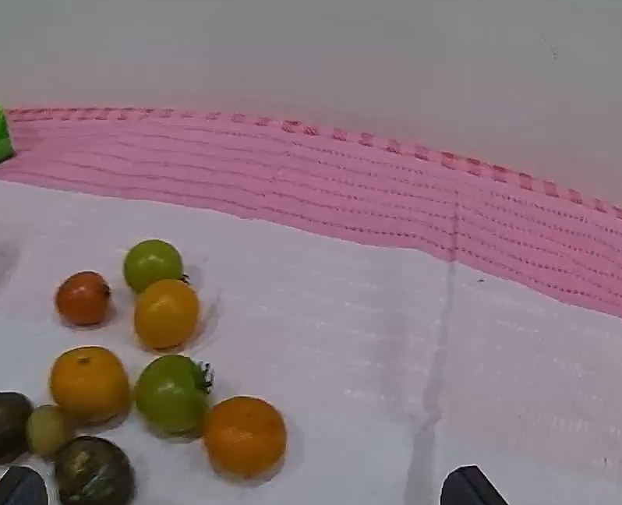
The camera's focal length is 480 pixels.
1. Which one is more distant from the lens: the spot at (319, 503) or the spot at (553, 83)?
spot at (553, 83)
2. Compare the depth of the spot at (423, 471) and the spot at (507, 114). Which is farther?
spot at (507, 114)
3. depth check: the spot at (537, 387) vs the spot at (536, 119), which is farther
spot at (536, 119)
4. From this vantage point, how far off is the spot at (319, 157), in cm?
41.5
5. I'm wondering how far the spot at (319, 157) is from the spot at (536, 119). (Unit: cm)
20.3
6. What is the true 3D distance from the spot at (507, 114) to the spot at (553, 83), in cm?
5.4
